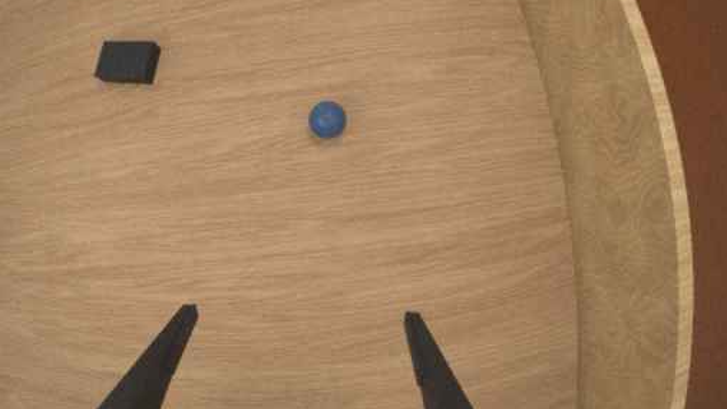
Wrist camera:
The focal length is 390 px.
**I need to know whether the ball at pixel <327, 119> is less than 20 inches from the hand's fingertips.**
yes

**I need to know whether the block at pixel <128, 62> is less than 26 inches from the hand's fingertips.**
yes

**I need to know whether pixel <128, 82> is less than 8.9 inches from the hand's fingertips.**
no

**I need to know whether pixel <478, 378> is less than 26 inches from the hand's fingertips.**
yes

